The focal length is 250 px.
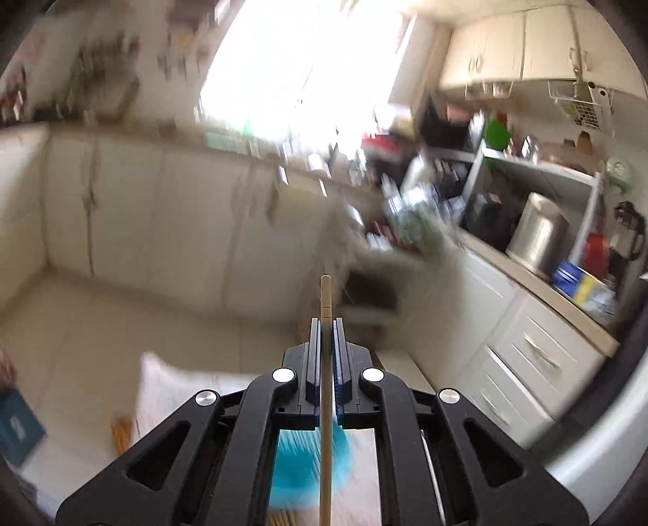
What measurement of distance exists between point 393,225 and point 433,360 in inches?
21.07

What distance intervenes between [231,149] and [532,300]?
1112 millimetres

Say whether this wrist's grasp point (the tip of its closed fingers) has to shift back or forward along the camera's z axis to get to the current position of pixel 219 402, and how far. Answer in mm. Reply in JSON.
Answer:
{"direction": "back", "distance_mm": 66}

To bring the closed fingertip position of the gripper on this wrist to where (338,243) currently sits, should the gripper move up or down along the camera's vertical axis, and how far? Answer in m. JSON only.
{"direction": "up", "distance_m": 0.110}

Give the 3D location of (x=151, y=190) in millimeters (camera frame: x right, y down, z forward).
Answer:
(-674, -286, 786)

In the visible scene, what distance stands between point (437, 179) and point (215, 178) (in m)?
0.971

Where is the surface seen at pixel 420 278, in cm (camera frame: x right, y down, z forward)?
(40.6, 6.5, 97.9)

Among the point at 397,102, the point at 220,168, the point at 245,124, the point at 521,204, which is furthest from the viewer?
the point at 397,102

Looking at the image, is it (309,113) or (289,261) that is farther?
(309,113)

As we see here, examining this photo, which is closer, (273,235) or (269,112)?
(273,235)

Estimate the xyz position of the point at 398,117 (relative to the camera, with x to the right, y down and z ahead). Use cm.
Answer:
(42.2, -80.8, 116.7)

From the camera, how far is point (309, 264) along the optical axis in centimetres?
109.5

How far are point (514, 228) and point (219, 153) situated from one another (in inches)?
49.22

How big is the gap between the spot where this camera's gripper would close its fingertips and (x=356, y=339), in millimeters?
1022

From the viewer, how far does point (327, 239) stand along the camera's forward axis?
3.486 feet

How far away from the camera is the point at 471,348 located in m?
0.679

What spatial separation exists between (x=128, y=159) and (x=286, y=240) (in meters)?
0.766

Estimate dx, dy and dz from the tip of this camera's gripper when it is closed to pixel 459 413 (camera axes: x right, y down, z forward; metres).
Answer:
(0.042, 0.011, -0.074)

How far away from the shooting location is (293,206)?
2.758ft

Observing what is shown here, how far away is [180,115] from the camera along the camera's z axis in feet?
3.565

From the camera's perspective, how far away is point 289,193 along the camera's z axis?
2.659ft

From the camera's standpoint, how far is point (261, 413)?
6.1 cm

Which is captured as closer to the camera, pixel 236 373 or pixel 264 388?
pixel 264 388

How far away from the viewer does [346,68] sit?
4.101 feet

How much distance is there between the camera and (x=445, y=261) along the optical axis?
864mm

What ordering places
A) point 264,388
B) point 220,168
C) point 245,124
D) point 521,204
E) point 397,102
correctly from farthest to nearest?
1. point 397,102
2. point 245,124
3. point 521,204
4. point 220,168
5. point 264,388

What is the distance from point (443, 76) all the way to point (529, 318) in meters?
1.577
